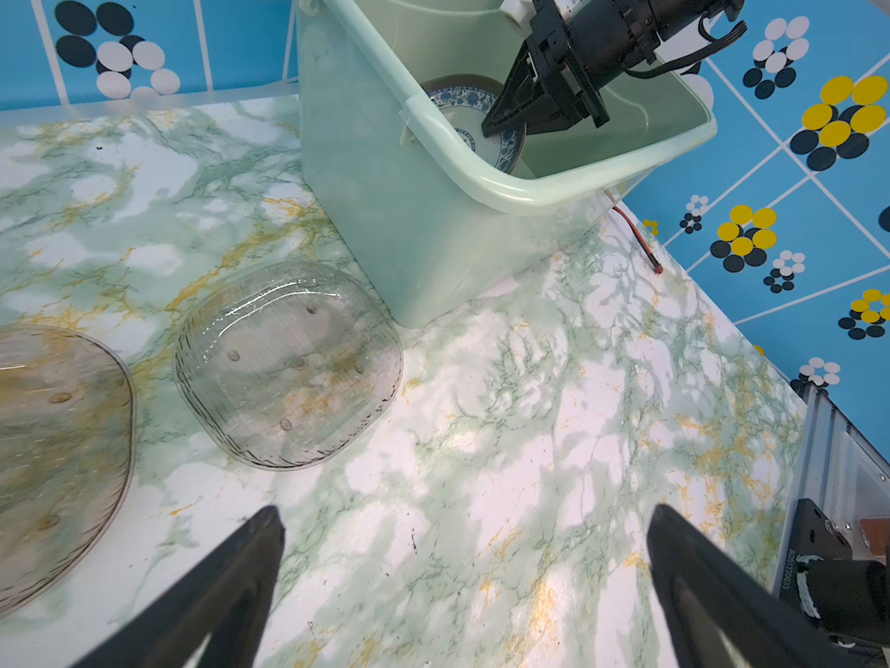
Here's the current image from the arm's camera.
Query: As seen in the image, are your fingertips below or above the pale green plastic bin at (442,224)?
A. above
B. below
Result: B
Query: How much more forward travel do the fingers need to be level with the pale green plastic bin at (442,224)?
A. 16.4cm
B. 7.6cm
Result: A
